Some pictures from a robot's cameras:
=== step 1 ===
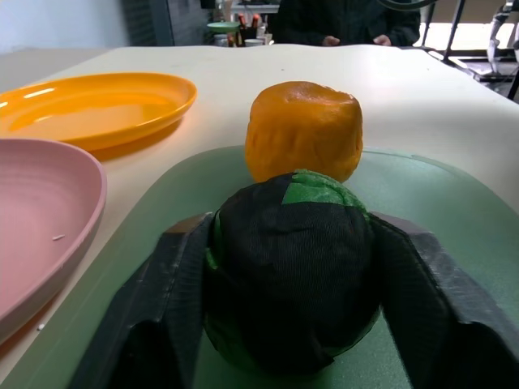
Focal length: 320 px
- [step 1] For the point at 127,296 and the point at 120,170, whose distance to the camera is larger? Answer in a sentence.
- It's the point at 120,170.
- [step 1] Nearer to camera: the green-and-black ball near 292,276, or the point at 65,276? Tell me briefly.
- The green-and-black ball near 292,276, by the look of it.
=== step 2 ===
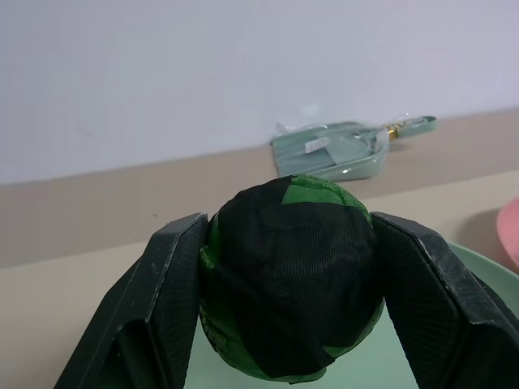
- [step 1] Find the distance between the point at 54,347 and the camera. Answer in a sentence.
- I'd say 4.4 inches.
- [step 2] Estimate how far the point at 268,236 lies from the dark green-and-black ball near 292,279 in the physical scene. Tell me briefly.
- Looks like 0.5 inches.
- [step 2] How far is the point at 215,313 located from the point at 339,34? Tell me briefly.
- Just about 17.4 inches.
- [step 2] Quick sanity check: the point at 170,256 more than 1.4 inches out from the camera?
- yes
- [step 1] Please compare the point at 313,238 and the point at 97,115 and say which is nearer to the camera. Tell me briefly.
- The point at 313,238, I think.
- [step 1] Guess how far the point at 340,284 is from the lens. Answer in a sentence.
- Its depth is about 3.0 inches.
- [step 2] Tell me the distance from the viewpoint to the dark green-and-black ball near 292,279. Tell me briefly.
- 2.9 inches from the camera.
